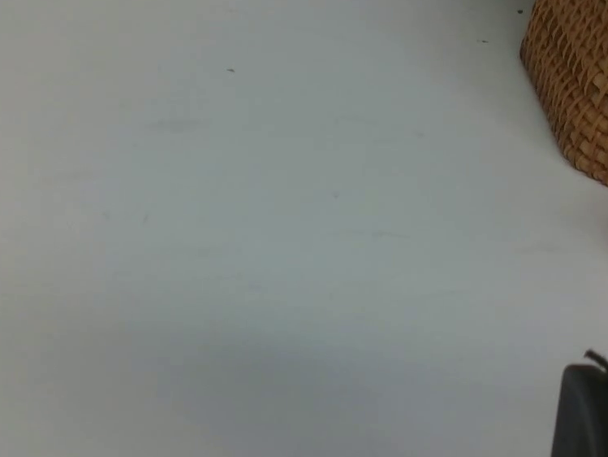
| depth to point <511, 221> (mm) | 304 |
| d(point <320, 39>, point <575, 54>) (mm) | 133 |
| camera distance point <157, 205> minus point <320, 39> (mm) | -105 |
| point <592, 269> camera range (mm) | 288 |
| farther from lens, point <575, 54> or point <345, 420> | point <575, 54> |
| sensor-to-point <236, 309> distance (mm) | 254 |
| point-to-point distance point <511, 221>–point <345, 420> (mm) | 124 |
